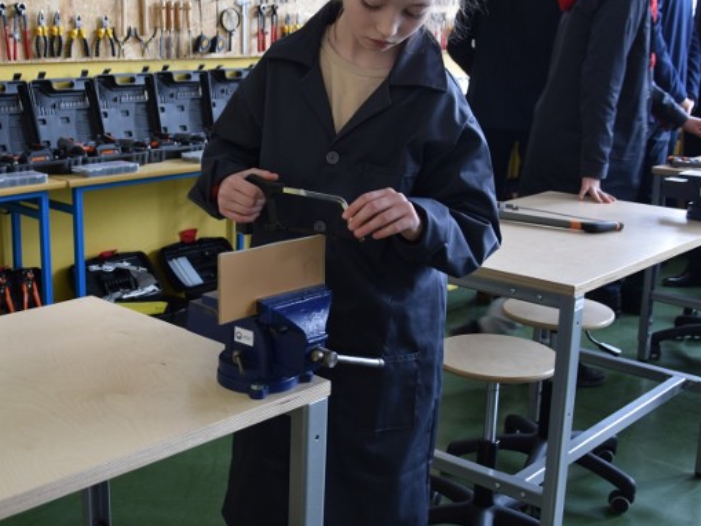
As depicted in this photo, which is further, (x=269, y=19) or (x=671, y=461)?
(x=269, y=19)

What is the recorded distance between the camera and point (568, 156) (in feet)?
9.61

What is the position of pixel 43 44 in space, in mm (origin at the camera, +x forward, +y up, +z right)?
(3538, 868, -1218)

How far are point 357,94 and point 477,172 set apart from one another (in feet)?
0.70

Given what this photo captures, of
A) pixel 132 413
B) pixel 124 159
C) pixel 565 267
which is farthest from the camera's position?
pixel 124 159

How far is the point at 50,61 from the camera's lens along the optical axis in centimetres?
358

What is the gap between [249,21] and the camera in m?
4.30

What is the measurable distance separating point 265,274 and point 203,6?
126 inches

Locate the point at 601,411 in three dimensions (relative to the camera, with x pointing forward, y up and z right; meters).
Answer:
(3.26, -0.51, 0.85)

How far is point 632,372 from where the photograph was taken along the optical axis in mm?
2783

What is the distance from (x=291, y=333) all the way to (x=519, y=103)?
9.62ft

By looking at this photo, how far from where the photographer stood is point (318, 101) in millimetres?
1366

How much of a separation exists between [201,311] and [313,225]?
0.93 feet

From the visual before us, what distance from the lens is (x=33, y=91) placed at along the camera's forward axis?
351cm

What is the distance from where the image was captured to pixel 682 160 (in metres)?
3.52

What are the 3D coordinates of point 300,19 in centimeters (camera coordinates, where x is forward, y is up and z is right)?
(454, 121, -25)

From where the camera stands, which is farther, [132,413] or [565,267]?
[565,267]

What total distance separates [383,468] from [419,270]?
305 mm

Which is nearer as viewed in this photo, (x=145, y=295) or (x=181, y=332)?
(x=181, y=332)

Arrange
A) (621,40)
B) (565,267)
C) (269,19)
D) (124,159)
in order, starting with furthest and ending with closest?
(269,19) > (124,159) > (621,40) > (565,267)

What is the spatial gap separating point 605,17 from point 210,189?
5.75 feet

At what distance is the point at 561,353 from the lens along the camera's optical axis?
1.98m

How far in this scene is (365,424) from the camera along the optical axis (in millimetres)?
1388
